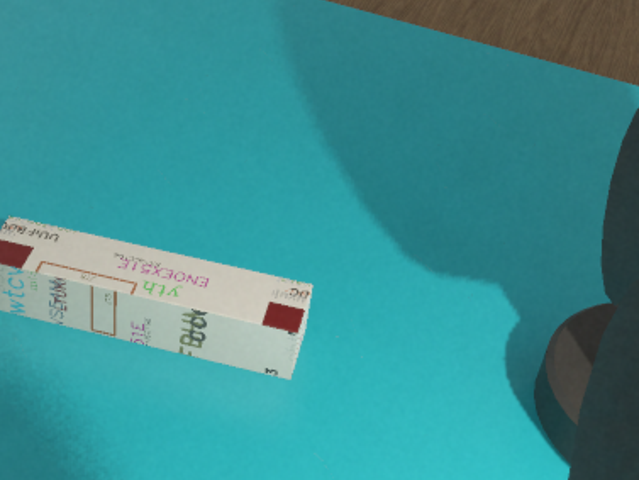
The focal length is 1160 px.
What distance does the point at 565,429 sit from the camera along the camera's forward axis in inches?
26.04

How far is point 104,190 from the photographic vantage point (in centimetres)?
80.7

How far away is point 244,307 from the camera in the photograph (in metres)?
0.68

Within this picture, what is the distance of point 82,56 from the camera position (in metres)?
0.94

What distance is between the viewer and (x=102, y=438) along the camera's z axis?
638 mm

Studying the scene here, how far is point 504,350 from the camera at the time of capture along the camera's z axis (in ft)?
2.41

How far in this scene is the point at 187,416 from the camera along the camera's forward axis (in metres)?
0.66

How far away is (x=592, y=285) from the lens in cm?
79.5

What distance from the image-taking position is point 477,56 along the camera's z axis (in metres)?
1.01
